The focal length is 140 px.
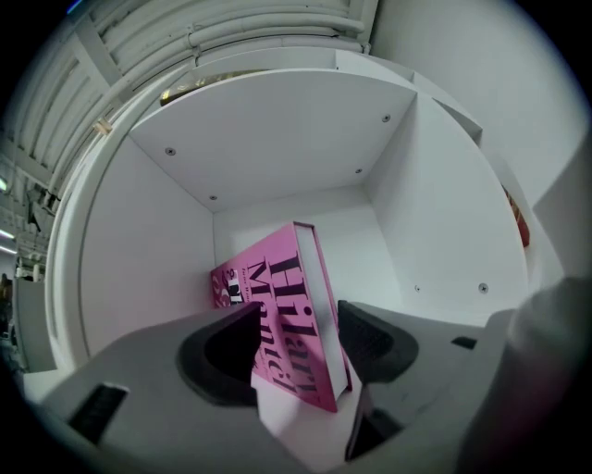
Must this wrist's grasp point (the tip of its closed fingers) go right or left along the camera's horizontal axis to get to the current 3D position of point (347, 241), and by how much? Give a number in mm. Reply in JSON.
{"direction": "right", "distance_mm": 96}

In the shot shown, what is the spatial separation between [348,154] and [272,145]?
5.38 inches

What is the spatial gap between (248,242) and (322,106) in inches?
10.58

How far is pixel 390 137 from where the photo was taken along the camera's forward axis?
192 mm

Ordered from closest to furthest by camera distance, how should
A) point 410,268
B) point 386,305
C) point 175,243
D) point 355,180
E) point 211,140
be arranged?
point 211,140
point 175,243
point 410,268
point 386,305
point 355,180

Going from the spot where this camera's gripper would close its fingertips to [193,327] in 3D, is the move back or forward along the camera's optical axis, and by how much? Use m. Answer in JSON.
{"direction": "back", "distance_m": 0.065}

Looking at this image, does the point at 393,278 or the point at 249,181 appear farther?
the point at 393,278

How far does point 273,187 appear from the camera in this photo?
0.278 metres

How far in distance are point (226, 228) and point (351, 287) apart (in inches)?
11.75

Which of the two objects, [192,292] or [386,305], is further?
[386,305]

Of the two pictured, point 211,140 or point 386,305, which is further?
point 386,305

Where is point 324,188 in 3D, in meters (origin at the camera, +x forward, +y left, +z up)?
(0.321, -0.060, 0.113)

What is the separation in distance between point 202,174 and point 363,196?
34.4 centimetres

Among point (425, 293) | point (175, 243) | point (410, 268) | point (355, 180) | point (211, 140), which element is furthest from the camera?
point (355, 180)

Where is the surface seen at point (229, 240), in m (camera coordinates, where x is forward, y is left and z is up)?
(0.289, 0.152, -0.010)

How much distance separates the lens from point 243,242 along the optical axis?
0.288 meters

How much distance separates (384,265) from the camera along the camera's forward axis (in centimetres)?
27.8

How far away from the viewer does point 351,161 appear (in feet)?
0.807

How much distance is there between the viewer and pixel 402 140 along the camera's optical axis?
173 mm

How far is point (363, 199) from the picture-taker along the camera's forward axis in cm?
31.8

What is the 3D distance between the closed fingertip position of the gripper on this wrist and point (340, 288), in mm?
181

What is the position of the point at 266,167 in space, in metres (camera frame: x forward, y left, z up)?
(0.221, 0.054, 0.117)

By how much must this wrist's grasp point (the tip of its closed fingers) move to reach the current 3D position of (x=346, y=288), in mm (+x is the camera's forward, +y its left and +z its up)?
(156, -88, -53)

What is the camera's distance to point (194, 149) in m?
0.147

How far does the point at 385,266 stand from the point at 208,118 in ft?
1.287

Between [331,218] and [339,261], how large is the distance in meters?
0.096

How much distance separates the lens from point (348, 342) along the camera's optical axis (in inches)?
2.90
